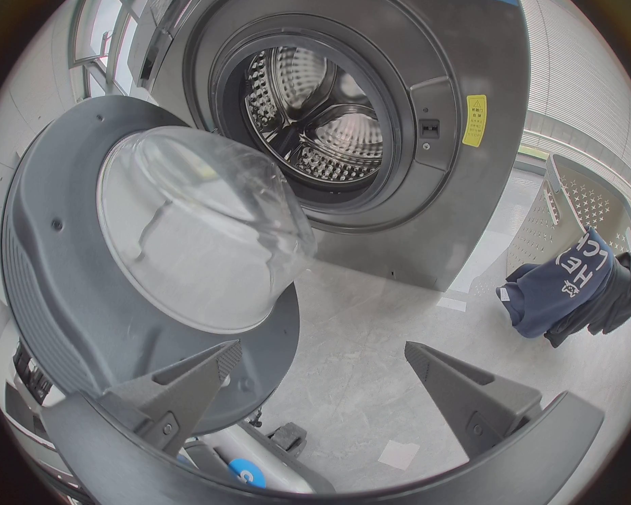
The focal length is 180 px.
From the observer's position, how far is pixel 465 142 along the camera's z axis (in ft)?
0.420

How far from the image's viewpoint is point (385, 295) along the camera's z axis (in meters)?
0.528

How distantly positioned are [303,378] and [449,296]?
52.0cm

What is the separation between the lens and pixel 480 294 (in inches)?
15.68

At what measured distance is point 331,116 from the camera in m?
0.448

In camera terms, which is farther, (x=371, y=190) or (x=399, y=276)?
(x=399, y=276)

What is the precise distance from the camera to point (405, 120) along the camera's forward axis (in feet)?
0.496

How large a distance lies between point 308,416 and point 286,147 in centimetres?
82.8

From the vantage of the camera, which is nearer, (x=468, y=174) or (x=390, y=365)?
(x=468, y=174)

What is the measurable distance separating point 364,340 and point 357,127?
628 millimetres

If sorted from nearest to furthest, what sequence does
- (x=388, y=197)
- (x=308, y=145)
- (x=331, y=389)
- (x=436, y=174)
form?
(x=436, y=174)
(x=388, y=197)
(x=331, y=389)
(x=308, y=145)

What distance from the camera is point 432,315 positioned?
438mm

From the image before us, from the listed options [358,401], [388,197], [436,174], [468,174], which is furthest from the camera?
[358,401]

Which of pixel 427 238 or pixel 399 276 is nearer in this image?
pixel 427 238

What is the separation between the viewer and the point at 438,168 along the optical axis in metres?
0.175

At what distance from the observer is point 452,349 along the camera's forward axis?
367 millimetres

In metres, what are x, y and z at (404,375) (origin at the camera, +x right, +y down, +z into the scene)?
(0.243, 0.334, 0.388)

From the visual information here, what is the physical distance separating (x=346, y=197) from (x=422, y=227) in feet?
0.499

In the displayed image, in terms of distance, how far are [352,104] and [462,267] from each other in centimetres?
48.6

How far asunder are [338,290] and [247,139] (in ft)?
1.700

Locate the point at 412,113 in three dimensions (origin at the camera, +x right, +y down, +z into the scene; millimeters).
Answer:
(101, -146, 141)

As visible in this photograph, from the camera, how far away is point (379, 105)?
0.488ft

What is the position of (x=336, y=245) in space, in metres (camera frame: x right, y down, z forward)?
(0.060, -0.020, 0.497)
